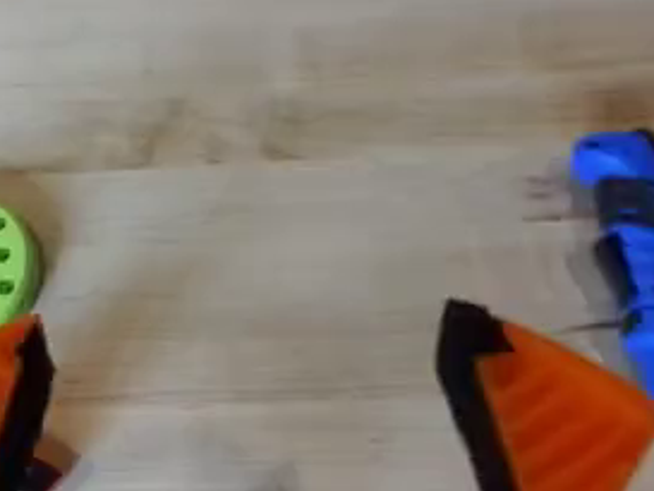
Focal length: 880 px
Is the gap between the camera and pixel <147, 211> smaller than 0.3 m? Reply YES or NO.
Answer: NO
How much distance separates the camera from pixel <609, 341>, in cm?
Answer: Around 46.1 cm.
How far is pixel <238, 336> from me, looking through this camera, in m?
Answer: Roughly 0.462 m from the viewpoint.
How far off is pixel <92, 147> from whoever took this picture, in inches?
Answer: The depth is 20.1 in.
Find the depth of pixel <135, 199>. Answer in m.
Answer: Estimated at 0.495 m.
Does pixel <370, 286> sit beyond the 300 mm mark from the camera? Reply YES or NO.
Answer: YES
